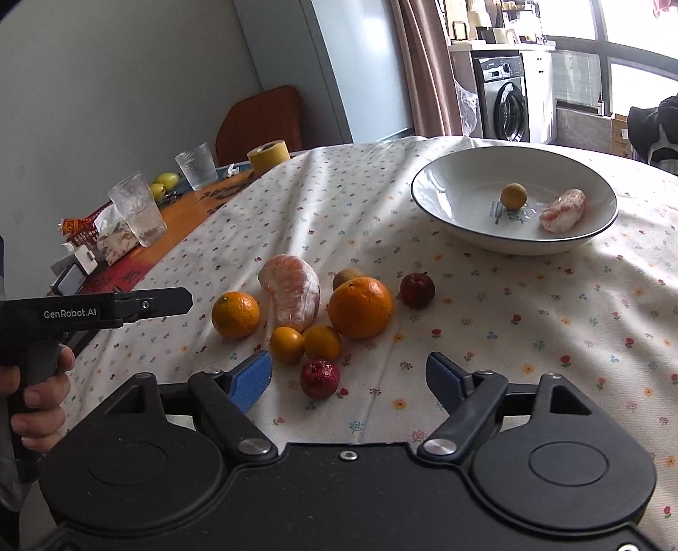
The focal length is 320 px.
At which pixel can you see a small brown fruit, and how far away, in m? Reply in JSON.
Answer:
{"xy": [513, 196], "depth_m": 0.269}

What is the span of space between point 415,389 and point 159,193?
81.6cm

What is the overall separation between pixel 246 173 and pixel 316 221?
380mm

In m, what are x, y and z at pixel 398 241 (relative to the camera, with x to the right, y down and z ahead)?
(0.046, -0.036, 0.288)

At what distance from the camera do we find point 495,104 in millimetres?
1390

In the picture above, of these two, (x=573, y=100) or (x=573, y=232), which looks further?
(x=573, y=100)

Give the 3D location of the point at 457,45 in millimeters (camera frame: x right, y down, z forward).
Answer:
(530, -1140, 1161)

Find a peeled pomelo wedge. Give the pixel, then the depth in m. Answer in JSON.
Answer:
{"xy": [293, 293], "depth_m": 0.248}

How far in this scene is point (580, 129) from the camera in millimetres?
1825

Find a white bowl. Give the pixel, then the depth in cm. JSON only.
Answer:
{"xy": [457, 178], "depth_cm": 32.7}

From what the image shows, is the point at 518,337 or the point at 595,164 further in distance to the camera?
the point at 595,164

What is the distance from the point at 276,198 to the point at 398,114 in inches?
34.43

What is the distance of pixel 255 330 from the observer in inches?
9.82

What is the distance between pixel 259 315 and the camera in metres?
0.262

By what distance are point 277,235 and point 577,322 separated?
31.3 cm

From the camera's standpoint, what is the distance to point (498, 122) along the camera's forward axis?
1470 millimetres

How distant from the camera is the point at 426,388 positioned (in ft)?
0.574

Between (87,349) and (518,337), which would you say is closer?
(518,337)

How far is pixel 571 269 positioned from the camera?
206mm

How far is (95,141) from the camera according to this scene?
0.863m
